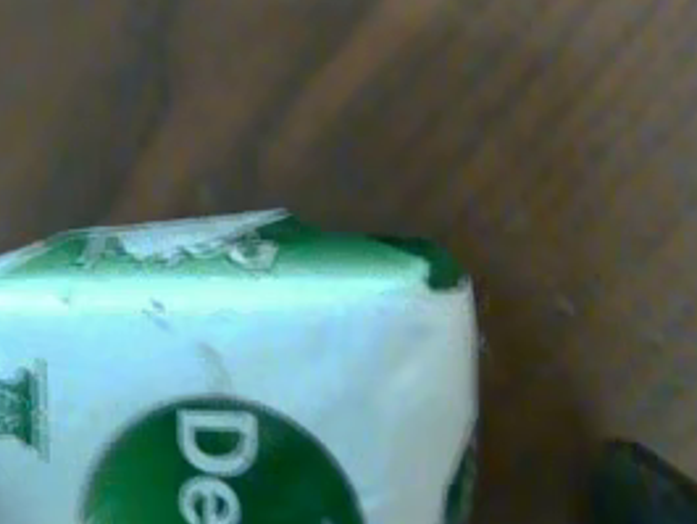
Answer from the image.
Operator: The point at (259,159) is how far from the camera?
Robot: 105 mm.
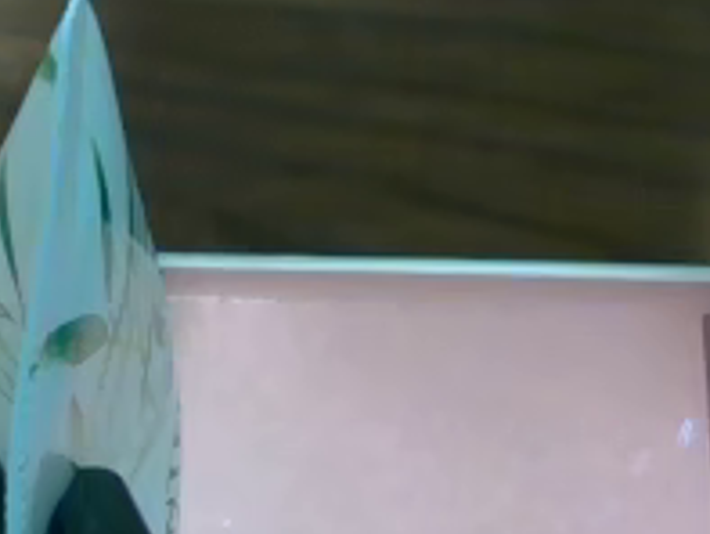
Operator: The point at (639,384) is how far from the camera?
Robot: 310 mm.
